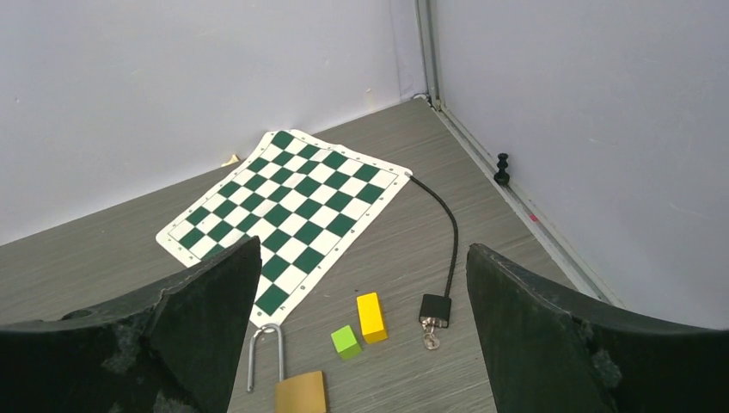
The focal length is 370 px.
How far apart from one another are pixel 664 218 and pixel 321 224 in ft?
1.378

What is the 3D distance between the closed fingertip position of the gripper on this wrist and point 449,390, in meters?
0.301

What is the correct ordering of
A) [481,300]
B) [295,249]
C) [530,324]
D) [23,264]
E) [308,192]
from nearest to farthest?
[530,324] < [481,300] < [295,249] < [308,192] < [23,264]

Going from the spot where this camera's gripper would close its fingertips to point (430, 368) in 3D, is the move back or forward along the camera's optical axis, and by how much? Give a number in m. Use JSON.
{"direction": "forward", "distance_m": 0.249}

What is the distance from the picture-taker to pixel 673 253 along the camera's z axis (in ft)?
1.096

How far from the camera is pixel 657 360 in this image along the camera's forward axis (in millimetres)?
51

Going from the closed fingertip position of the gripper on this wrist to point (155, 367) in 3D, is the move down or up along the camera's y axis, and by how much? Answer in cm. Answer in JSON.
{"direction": "down", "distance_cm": 1.7}

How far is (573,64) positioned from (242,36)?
0.516 m

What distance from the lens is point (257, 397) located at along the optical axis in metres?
0.419

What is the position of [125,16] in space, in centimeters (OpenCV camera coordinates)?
(-37.3, -29.5, 56.9)

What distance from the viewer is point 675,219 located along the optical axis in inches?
12.64

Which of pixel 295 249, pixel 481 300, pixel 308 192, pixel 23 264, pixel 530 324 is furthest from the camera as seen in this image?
pixel 23 264

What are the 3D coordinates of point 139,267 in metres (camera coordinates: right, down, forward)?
(-0.373, 0.098, 0.606)

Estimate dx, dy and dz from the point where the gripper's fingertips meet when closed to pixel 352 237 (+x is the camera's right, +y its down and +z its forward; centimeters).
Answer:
(-1.8, 2.7, 39.8)

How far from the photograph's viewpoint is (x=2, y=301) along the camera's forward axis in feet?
2.045

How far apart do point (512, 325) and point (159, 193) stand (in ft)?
2.588

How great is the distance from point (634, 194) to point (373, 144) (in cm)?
42.9

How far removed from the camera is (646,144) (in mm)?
323

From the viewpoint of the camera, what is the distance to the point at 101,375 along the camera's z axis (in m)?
0.062

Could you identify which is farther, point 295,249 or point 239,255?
point 295,249

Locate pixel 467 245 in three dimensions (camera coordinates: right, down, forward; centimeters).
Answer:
(13.4, 5.0, 49.6)

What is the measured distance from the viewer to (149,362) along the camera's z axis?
7.6cm

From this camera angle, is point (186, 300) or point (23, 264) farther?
point (23, 264)

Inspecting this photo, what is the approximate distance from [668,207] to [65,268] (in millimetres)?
863

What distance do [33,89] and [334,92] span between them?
1.642 feet

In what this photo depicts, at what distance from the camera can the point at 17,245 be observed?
0.727 m

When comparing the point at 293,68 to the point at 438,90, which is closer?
the point at 293,68
